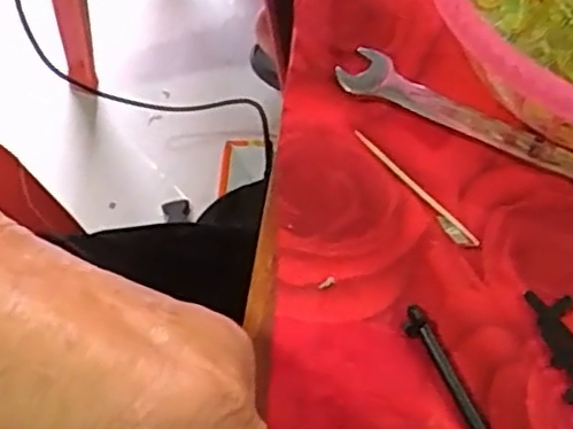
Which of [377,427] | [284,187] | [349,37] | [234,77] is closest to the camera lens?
[377,427]

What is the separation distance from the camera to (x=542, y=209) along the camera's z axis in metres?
0.260

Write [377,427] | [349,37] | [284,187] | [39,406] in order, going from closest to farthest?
[39,406], [377,427], [284,187], [349,37]

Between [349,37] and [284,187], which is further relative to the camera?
[349,37]

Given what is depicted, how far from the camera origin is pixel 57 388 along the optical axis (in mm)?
126

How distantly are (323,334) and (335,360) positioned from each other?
10 millimetres

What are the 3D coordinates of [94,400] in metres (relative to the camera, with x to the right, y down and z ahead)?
(-0.033, 0.032, 0.126)

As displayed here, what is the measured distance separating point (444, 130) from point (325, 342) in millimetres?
98

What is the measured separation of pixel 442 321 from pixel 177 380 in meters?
0.130

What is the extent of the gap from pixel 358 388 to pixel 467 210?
0.254ft

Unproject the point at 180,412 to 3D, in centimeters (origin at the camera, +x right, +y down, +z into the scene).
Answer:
(-1.9, 3.5, 12.9)

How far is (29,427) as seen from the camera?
12.4 centimetres

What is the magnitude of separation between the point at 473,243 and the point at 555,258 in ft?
0.091

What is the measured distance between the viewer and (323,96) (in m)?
0.288

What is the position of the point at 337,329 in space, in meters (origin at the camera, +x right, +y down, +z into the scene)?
(0.017, 0.039, 0.242)

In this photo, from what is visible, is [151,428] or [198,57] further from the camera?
[198,57]

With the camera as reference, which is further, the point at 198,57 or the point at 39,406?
the point at 198,57

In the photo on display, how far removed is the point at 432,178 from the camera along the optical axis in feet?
0.889

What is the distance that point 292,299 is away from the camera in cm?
25.0

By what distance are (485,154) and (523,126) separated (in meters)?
0.018

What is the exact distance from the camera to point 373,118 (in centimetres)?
28.3

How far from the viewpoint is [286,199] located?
0.865 ft

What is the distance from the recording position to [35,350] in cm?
12.8
